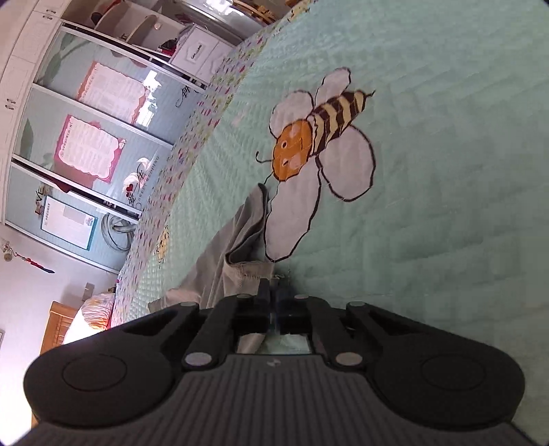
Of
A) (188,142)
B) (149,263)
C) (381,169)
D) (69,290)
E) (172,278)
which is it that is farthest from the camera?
(69,290)

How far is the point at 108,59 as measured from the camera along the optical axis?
1.413m

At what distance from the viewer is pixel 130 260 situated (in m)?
1.117

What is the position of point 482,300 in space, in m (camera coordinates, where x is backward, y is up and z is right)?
(-0.064, -0.026, 0.072)

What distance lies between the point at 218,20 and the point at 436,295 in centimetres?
392.5

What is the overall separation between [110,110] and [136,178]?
2.185 ft

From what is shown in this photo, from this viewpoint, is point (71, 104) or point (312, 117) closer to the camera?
point (312, 117)

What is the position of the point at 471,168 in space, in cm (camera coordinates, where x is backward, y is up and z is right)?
(-8.0, 2.3, 8.0)

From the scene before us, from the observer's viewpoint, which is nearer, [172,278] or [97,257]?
[172,278]

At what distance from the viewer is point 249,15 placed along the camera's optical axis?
2820 millimetres

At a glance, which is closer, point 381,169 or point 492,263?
point 492,263

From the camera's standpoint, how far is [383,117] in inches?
5.08

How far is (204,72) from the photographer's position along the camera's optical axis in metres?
1.753

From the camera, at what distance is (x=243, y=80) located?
49.4 cm

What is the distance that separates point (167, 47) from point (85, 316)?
2.146 m

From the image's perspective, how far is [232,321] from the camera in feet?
0.270

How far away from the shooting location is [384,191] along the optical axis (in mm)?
116

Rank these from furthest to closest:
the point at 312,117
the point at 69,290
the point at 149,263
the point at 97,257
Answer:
the point at 97,257 > the point at 69,290 > the point at 149,263 > the point at 312,117

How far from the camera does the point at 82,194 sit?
1847mm

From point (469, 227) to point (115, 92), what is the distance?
91.05 inches

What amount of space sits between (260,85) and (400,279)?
37.6 cm

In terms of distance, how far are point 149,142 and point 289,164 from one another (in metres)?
2.101

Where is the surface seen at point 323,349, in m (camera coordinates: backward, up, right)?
(-0.063, -0.034, 0.013)
